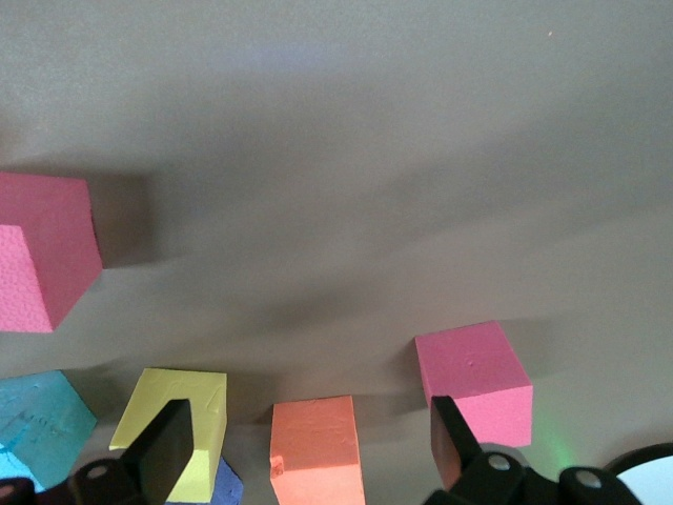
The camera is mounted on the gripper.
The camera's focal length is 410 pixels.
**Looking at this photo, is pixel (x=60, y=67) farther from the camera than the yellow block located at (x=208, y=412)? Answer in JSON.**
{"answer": false}

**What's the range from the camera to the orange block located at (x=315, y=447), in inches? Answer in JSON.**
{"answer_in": 11.2}

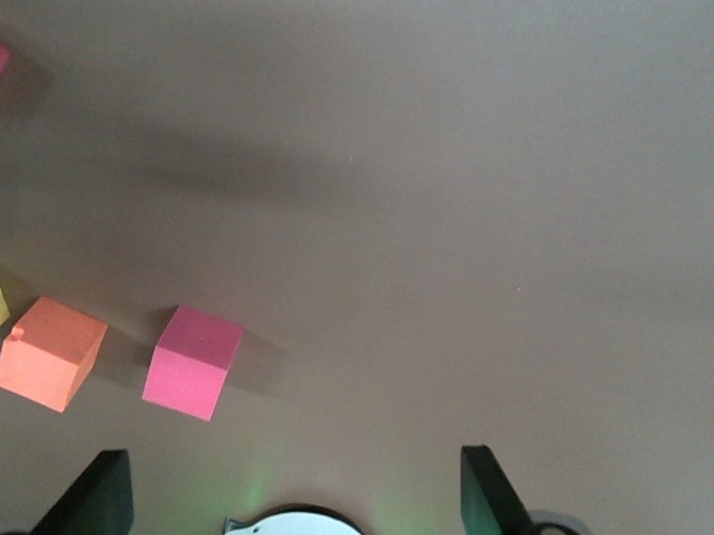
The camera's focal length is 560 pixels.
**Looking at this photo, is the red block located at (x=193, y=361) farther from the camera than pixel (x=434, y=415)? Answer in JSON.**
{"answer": false}

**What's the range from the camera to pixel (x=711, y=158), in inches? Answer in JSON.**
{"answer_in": 15.7}

